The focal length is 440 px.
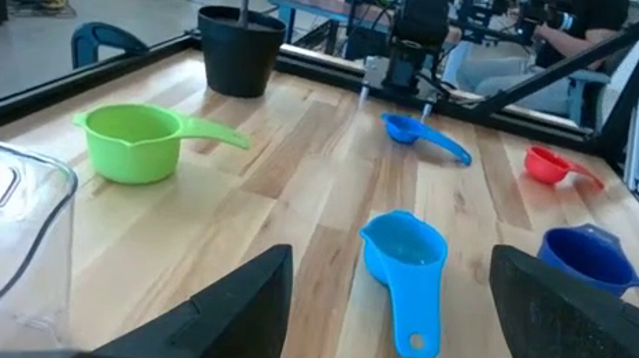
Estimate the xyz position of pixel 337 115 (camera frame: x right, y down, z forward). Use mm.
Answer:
(27, -91, 640)

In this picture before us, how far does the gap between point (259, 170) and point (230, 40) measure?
0.663 ft

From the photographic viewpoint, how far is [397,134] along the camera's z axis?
58.9 cm

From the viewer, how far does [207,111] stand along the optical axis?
22.44 inches

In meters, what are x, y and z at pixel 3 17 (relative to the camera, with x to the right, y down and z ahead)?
(-2.063, -1.062, 3.097)

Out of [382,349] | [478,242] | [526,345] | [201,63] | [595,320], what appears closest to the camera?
[595,320]

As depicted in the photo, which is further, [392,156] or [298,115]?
[298,115]

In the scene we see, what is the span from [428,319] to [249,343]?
23.5 centimetres

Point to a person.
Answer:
(589, 2)

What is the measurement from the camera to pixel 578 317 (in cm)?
6.8

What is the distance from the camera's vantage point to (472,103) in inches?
28.71

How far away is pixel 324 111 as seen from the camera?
2.121 ft

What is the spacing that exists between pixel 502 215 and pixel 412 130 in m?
0.18

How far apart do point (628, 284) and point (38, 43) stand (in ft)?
11.26

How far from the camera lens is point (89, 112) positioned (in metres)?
0.40

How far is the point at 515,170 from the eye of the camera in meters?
0.59

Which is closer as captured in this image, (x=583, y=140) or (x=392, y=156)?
(x=392, y=156)

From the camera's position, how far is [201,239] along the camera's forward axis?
0.36 metres
